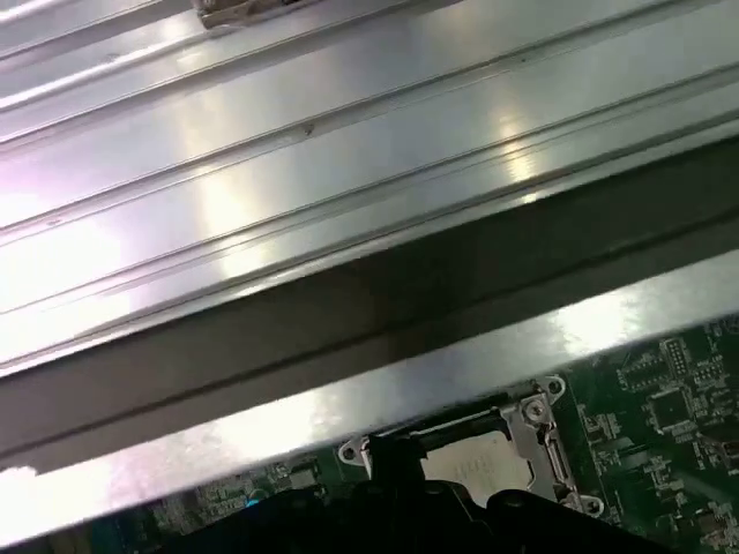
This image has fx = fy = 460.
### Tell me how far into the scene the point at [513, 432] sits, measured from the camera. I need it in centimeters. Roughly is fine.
About 19 centimeters

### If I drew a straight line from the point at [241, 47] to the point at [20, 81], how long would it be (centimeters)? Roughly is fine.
About 11 centimeters

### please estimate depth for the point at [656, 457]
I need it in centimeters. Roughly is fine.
About 20 centimeters

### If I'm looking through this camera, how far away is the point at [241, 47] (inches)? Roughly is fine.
About 8 inches

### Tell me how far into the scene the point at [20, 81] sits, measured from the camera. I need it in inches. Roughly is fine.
About 8 inches

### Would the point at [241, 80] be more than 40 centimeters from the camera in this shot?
No

